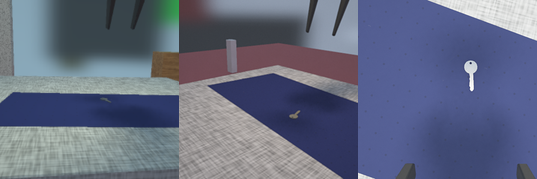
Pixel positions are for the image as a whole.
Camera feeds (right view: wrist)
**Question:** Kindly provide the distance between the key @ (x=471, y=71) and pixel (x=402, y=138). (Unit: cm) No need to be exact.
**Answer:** 15 cm

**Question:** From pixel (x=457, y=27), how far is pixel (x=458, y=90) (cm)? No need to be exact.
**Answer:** 10 cm

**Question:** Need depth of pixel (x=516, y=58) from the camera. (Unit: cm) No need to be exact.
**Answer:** 31 cm

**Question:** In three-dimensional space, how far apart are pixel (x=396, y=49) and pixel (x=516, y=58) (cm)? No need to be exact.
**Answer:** 19 cm

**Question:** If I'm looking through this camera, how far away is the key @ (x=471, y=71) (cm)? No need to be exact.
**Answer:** 31 cm

